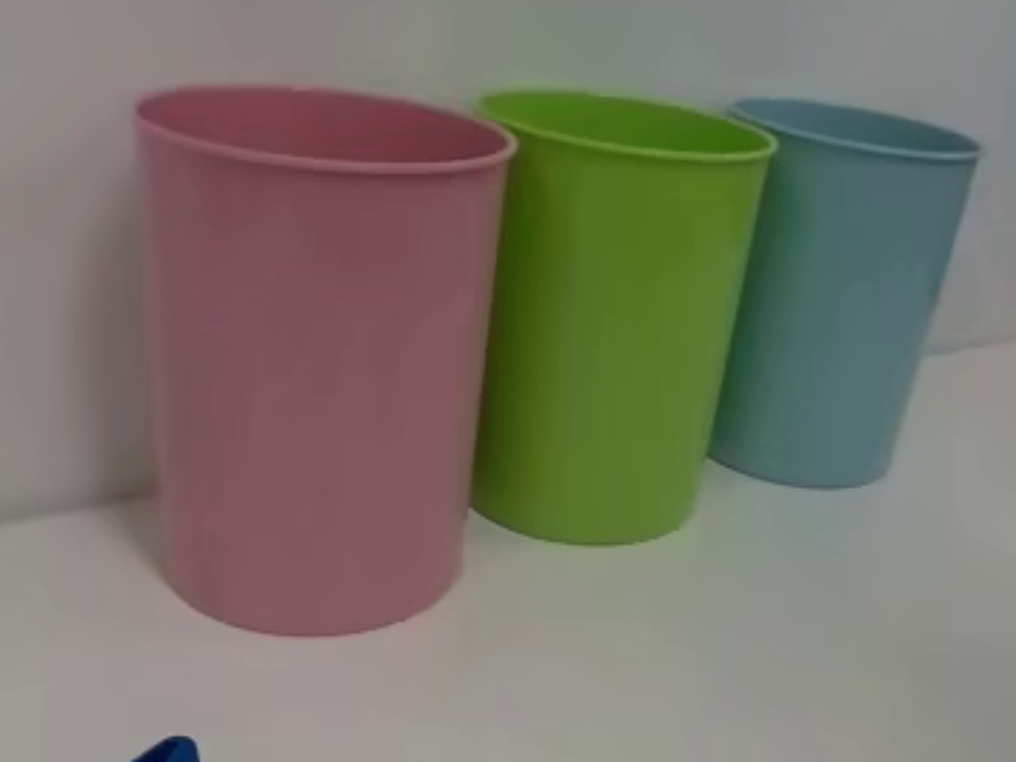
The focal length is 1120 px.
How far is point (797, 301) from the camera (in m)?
0.65
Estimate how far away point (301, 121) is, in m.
0.54
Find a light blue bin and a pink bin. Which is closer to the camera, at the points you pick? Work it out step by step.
Light blue bin: pixel (854, 241), depth ≈ 62.8 cm
Pink bin: pixel (318, 315), depth ≈ 44.0 cm
Comparison: 44.0 < 62.8
Closer to the camera: pink bin
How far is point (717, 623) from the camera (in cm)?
55.8
